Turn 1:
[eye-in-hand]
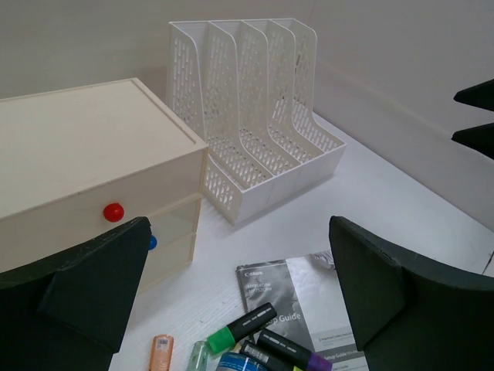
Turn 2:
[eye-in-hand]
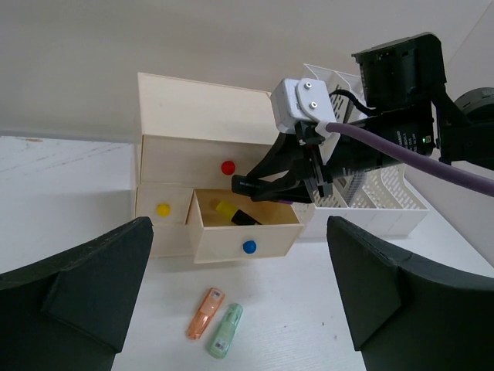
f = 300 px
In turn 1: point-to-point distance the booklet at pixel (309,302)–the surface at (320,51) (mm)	716
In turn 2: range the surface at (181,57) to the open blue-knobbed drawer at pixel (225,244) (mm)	440
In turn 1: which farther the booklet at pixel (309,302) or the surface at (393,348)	booklet at pixel (309,302)
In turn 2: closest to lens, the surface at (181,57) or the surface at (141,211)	surface at (141,211)
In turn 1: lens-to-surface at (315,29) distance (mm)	866
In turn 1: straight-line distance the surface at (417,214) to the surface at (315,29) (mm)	581
